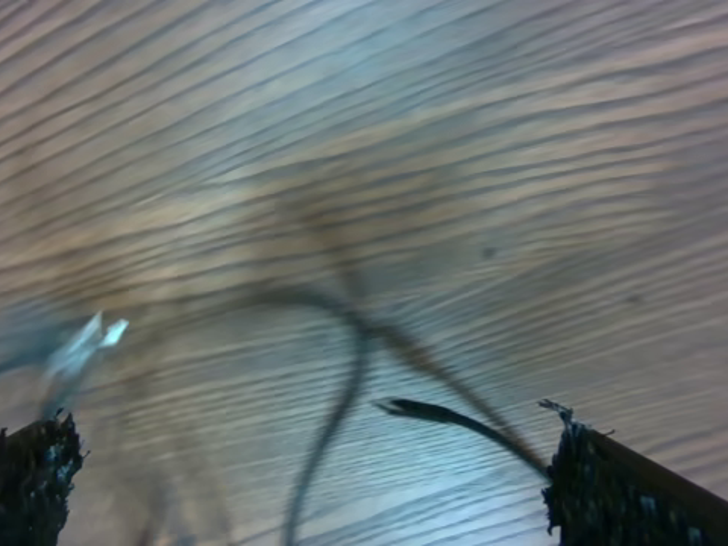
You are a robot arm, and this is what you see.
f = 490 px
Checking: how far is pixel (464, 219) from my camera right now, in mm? 201 millimeters
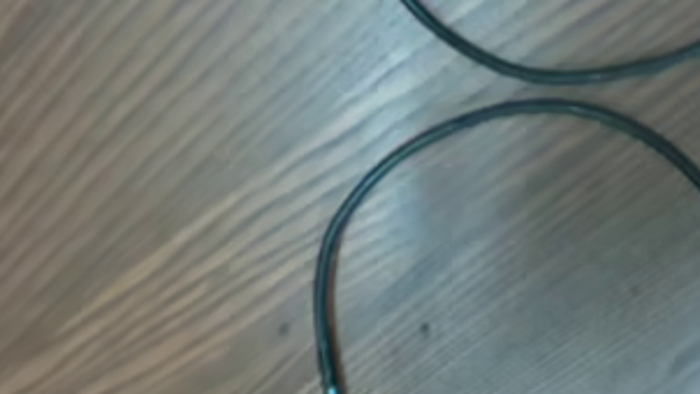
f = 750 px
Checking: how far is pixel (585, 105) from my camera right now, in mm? 290 millimeters
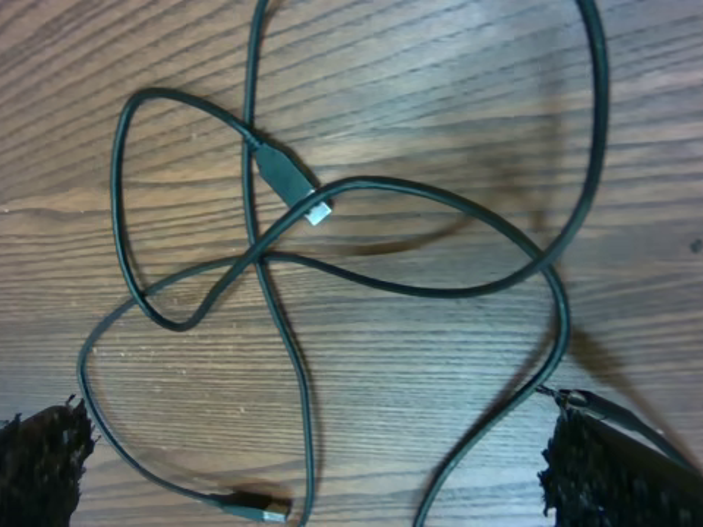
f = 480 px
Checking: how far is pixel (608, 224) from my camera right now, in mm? 185 millimeters
